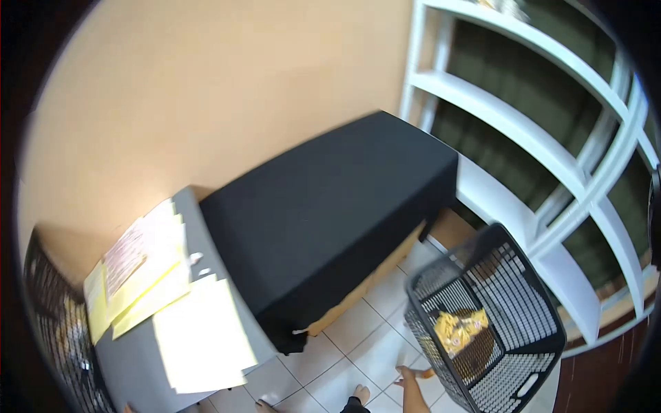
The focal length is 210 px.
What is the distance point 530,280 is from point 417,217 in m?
0.491

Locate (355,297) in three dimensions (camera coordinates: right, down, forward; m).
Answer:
(0.069, 0.426, 1.066)

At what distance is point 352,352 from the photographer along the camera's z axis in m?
1.003

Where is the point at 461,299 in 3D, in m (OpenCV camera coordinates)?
(0.493, 0.340, 0.728)

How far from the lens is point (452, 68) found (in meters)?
0.778

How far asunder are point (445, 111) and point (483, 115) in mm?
382

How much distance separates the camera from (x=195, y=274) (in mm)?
334

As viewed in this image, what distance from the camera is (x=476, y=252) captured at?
68.6cm

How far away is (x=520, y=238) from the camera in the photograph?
763 millimetres

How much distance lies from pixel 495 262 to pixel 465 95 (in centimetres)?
73.1

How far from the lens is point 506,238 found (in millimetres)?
557

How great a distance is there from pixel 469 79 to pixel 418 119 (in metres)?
0.442

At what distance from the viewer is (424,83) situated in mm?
793

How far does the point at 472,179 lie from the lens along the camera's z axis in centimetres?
87.6

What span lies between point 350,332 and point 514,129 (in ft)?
4.283

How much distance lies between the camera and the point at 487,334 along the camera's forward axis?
61.6cm

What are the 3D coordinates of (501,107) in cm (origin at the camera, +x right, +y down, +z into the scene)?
(74.4, -51.3, 67.9)

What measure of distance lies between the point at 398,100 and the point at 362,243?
2.172 feet
